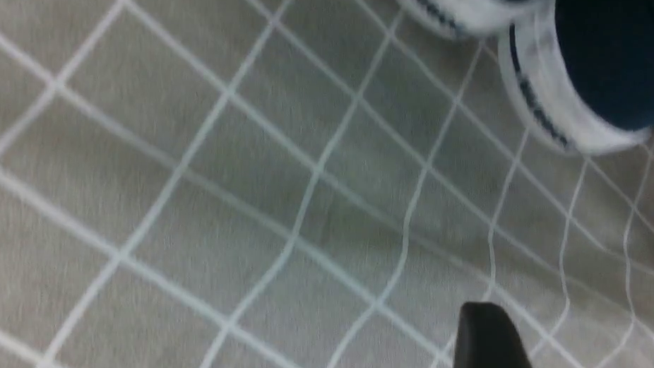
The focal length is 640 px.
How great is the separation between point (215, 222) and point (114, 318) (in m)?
0.049

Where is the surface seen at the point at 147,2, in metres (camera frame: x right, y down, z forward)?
(-0.067, -0.068, 0.243)

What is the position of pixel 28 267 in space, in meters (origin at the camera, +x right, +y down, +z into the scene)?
(-0.096, 0.027, 0.207)

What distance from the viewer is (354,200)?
0.280 meters

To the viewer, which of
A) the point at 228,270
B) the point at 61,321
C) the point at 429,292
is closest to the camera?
the point at 61,321

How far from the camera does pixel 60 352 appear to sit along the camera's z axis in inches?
8.21

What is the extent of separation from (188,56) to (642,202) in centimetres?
30.0

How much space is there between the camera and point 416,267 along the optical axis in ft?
0.944

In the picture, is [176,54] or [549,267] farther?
[549,267]

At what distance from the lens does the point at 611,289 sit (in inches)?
13.94

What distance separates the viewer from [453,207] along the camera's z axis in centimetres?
31.3

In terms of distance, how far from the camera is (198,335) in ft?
0.764

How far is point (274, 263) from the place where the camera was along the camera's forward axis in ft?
0.828

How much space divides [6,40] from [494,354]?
19.2 cm

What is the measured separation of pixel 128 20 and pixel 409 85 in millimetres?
135

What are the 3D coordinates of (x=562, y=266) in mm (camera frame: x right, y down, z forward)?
(127, 45, 342)

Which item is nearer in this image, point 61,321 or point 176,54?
point 61,321

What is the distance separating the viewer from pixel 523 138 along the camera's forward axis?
350 millimetres

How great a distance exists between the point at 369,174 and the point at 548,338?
13.1 cm

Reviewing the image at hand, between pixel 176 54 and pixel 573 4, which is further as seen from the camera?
pixel 176 54

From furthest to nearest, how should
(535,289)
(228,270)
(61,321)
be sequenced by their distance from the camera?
(535,289) → (228,270) → (61,321)

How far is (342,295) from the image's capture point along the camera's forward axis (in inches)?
10.48

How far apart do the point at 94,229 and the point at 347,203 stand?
10.5 cm
